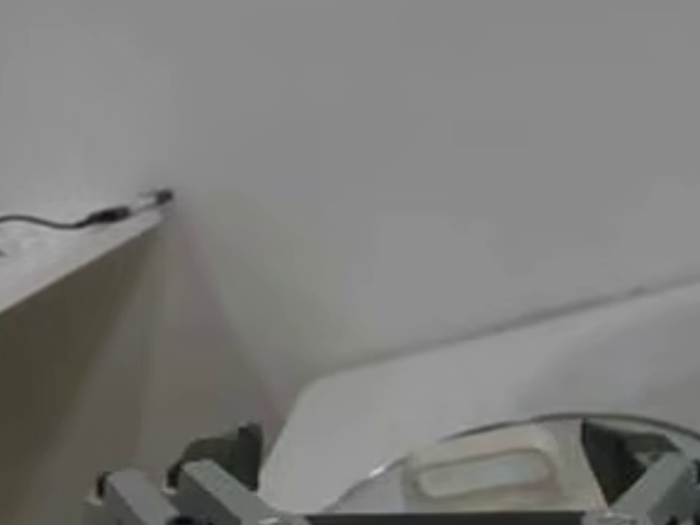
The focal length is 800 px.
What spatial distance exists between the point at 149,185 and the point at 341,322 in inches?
9.07

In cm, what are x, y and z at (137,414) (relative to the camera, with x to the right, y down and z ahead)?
(-22.4, 16.1, 85.8)

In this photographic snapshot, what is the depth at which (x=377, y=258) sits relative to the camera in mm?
769

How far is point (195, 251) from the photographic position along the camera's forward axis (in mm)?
798

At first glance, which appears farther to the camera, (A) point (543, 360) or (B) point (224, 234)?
(B) point (224, 234)

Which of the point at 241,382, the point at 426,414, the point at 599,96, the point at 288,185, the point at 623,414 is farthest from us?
the point at 241,382

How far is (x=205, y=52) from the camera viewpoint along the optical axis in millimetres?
743

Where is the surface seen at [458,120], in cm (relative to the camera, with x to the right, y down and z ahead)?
(9.9, -12.9, 72.1)

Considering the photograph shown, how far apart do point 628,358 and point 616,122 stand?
216 mm

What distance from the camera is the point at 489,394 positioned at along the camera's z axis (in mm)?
637

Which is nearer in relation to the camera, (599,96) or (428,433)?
(428,433)

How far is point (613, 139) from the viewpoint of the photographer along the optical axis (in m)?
0.702

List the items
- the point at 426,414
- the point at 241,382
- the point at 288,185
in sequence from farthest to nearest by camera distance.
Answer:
the point at 241,382, the point at 288,185, the point at 426,414

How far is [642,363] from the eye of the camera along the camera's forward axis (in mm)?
603

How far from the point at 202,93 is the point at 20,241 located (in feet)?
0.741

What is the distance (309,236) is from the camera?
0.774 m

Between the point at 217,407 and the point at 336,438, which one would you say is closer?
the point at 336,438

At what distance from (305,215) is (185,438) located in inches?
11.05

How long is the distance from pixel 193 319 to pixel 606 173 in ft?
1.401

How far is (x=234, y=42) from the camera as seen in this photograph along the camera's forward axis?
2.416 feet

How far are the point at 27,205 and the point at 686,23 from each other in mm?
648

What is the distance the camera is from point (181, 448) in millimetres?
862

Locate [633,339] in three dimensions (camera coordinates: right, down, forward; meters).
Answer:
(0.233, 0.063, 0.647)
